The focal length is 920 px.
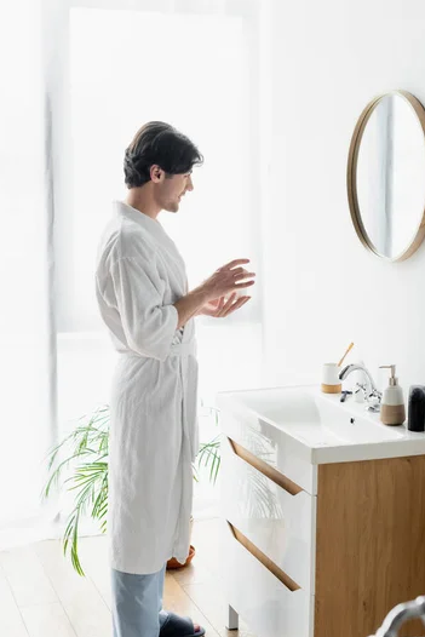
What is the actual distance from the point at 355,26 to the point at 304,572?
5.48 ft

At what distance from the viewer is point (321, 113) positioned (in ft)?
10.4

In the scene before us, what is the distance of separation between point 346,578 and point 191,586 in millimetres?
1148

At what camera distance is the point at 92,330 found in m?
3.85

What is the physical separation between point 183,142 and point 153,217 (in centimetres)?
23

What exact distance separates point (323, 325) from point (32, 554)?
1.50m

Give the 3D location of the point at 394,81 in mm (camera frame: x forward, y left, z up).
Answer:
(2675, -524, 683)

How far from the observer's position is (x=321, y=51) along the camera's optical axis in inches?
124

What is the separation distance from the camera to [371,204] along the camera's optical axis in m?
2.83

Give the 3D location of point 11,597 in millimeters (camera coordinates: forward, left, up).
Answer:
(3242, 707, -981)

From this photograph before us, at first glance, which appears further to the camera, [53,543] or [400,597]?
[53,543]

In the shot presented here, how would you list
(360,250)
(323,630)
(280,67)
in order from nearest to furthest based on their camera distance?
(323,630) → (360,250) → (280,67)

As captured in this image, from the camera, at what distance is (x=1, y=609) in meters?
3.13

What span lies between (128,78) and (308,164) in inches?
35.0

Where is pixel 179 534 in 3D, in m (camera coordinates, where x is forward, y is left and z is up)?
(2.61, 0.09, -0.61)

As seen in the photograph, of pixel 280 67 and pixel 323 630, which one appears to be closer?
pixel 323 630

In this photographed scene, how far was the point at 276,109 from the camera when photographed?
362cm

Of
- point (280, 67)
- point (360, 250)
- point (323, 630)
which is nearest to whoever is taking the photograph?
point (323, 630)

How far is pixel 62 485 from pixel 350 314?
152 cm

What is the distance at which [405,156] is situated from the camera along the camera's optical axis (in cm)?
263

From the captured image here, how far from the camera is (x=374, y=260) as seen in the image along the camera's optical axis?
282cm

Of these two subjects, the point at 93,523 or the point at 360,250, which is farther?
the point at 93,523

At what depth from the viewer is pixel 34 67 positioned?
143 inches
